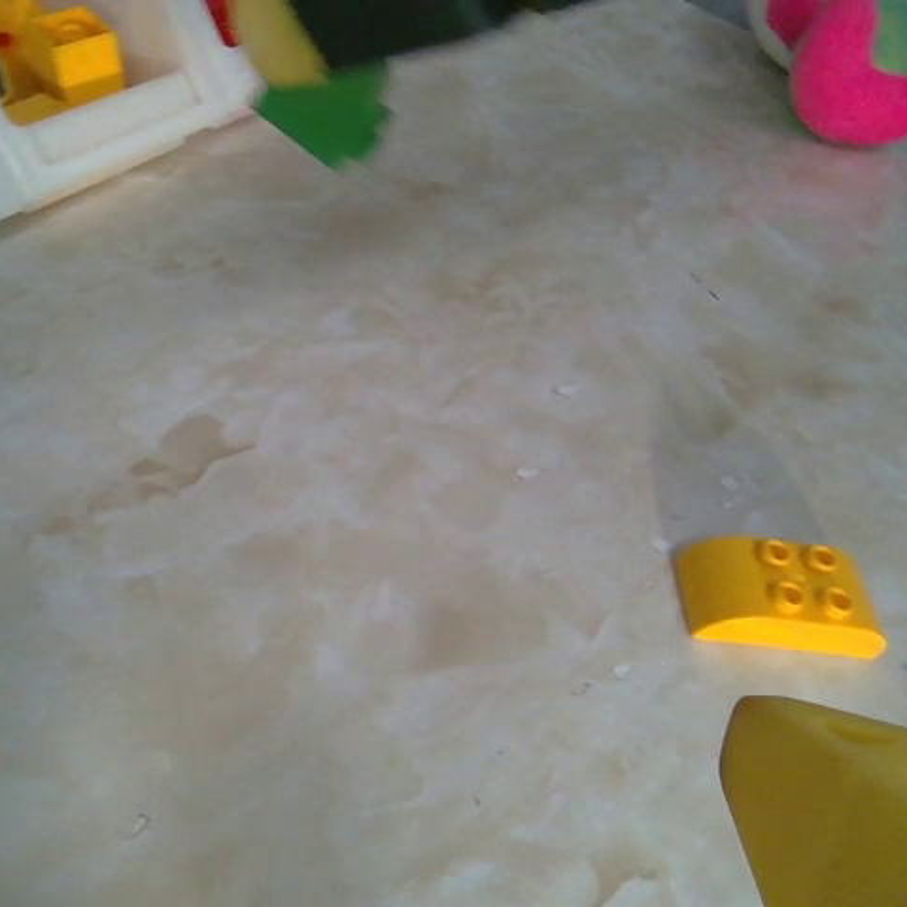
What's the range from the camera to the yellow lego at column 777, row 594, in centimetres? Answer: 23.5 centimetres.
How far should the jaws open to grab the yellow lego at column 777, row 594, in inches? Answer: The yellow lego at column 777, row 594: about 1.4 inches.
